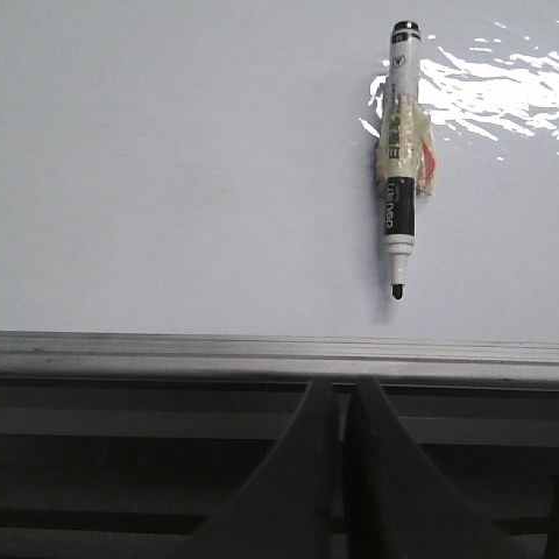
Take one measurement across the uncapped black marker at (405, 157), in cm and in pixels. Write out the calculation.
Actual span ≈ 13.8 cm
Endpoints: (400, 300), (411, 22)
Span in pixels = √((411 − 400)² + (300 − 22)²) = 278 px
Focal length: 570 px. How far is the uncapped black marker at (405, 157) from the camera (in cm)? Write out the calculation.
Depth = focal length × actual span / span in pixels = 570 × 13.8 / 278 = 28.3 cm
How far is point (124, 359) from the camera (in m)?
0.28
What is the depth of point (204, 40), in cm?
31.8
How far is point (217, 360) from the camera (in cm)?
28.0
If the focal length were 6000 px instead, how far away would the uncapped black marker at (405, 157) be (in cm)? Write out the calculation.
Depth = focal length × actual span / span in pixels = 6000 × 13.8 / 278 = 297.8 cm
